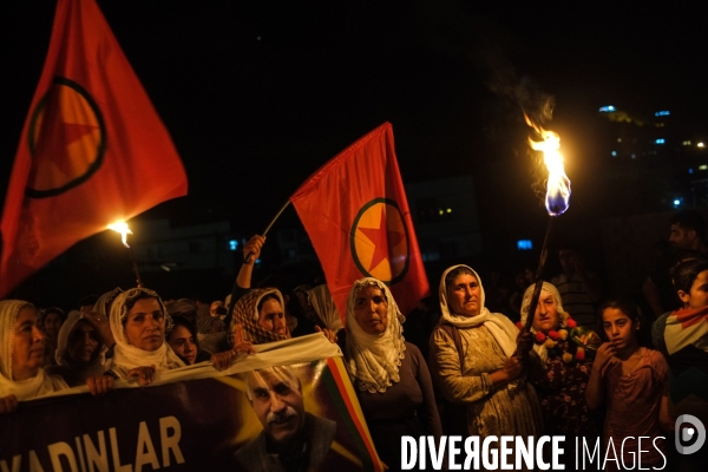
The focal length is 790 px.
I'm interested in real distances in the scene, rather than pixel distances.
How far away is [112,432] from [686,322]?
11.5 feet

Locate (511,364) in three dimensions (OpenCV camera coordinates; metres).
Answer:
(1.06, 0.86, 5.28)

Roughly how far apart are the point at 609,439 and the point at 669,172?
5153 cm

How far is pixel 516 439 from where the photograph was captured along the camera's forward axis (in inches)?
207

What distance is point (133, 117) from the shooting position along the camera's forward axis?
17.1 feet

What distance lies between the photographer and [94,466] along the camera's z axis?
4062 millimetres

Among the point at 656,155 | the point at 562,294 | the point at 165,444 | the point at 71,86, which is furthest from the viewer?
the point at 656,155

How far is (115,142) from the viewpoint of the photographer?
16.9 ft

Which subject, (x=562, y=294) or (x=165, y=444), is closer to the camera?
(x=165, y=444)

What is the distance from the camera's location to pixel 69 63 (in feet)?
16.8

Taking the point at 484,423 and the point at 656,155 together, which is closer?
the point at 484,423

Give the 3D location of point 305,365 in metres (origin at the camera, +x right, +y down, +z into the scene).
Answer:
(-0.30, 0.78, 4.77)

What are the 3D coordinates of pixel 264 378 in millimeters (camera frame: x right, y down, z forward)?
(-524, 837, 4625)

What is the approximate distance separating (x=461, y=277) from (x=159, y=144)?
2.27 meters

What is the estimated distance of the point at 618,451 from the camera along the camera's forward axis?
5199 mm

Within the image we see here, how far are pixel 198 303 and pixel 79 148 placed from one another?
4.90m

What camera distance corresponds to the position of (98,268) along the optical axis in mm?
26875

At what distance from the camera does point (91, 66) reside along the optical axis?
17.0ft

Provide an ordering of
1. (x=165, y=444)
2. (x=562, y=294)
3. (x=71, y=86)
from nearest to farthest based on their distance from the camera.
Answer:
(x=165, y=444) < (x=71, y=86) < (x=562, y=294)

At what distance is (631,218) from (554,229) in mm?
8043

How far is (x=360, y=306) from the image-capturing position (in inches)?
213

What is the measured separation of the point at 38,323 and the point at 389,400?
222 cm
